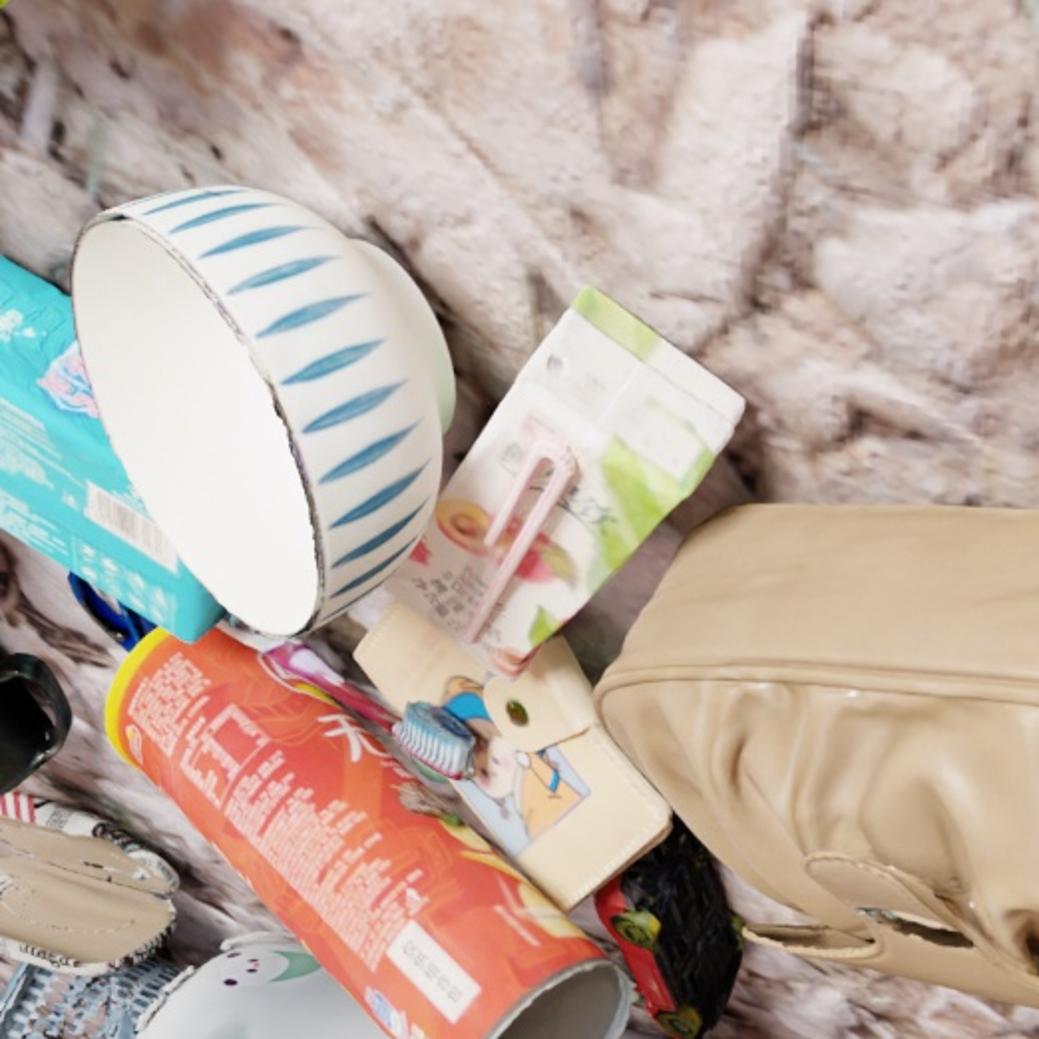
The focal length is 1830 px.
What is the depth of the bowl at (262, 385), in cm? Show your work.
Edges: (262, 190), (265, 634)
Actual size: about 11.6 cm
Size in pixels = sqrt((265 - 262)^2 + (634 - 190)^2) = 444 px
Distance from the camera = focal length * actual size / size in pixels = 1830 * 11.6 / 444 = 47.8 cm
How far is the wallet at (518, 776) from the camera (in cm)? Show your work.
Edges: (364, 606), (584, 901)
Actual size: about 11.8 cm
Size in pixels = sqrt((584 - 364)^2 + (901 - 606)^2) = 368 px
Distance from the camera = focal length * actual size / size in pixels = 1830 * 11.8 / 368 = 58.7 cm
